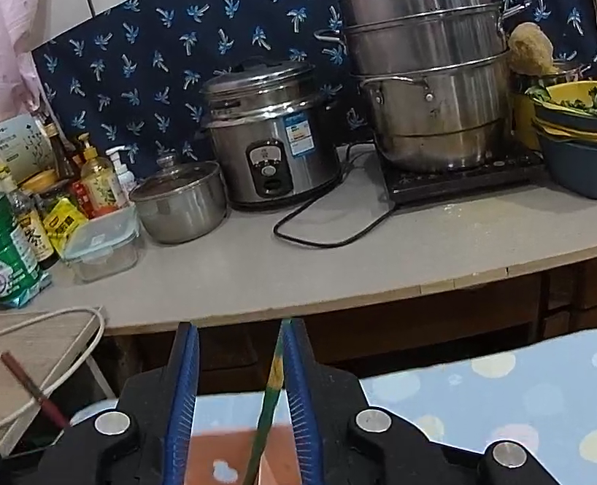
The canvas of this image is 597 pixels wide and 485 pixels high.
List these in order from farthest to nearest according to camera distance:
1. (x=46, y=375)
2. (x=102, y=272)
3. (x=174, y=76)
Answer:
(x=174, y=76) → (x=102, y=272) → (x=46, y=375)

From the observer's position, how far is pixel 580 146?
0.565 meters

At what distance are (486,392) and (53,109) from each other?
4.027 feet

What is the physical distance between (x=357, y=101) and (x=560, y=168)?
0.536 meters

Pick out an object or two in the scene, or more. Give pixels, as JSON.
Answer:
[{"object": "green chopstick", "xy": [263, 429]}]

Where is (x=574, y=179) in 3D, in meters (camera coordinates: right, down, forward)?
(0.443, -0.093, 0.619)

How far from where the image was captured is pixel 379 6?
2.025 ft

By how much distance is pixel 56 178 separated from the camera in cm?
99.5

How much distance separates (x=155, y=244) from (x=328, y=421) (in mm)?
830

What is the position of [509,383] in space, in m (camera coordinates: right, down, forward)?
(0.213, 0.139, 0.402)

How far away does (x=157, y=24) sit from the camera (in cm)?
96.9

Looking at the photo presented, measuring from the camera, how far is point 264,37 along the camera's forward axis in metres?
0.972

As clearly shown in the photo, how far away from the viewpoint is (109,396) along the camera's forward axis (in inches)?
26.27

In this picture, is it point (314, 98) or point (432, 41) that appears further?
point (314, 98)

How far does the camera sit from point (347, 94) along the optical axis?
103.0 centimetres

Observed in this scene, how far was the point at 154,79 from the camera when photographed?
1.051 meters

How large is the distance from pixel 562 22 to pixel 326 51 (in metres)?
0.564

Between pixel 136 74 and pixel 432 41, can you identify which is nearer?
pixel 432 41
